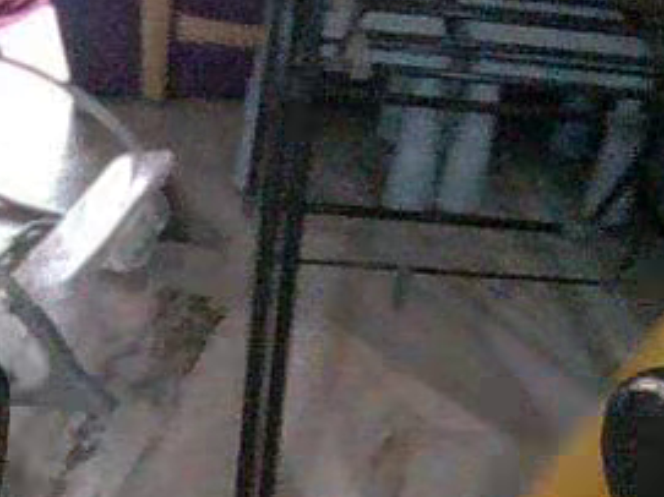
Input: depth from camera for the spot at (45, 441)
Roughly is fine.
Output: 110 centimetres
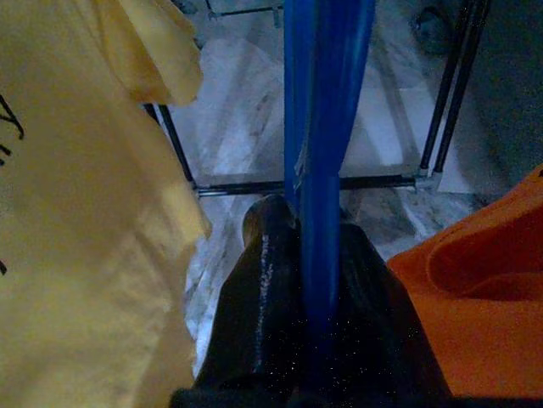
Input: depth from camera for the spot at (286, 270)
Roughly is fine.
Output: 6 centimetres
